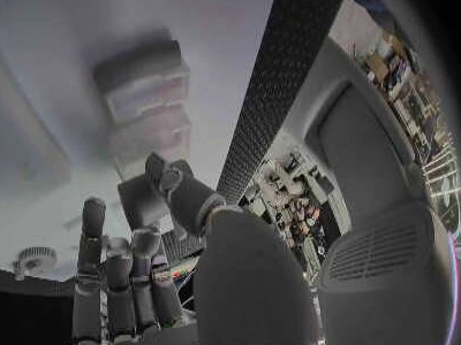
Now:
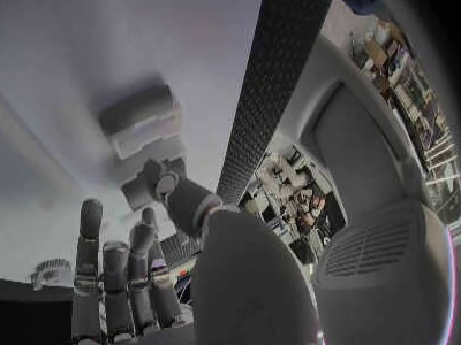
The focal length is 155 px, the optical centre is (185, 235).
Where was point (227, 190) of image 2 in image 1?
[228, 190]
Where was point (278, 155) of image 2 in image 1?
[275, 163]
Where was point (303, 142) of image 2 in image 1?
[308, 142]
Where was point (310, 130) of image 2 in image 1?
[315, 131]
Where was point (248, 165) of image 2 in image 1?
[252, 159]
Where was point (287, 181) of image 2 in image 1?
[284, 188]
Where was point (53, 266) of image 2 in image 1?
[37, 254]
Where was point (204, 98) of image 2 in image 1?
[214, 69]
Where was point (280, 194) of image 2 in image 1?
[276, 202]
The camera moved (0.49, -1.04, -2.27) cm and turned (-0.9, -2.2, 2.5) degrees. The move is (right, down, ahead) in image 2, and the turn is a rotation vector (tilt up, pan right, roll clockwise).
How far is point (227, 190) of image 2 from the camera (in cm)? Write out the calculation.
In image 1: (228, 190)
Lens distortion: too large to triangulate
Estimated depth ≈ 30.1 cm
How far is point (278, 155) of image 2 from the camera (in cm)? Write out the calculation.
In image 1: (275, 163)
Lens distortion: too large to triangulate
Estimated depth ≈ 180.2 cm
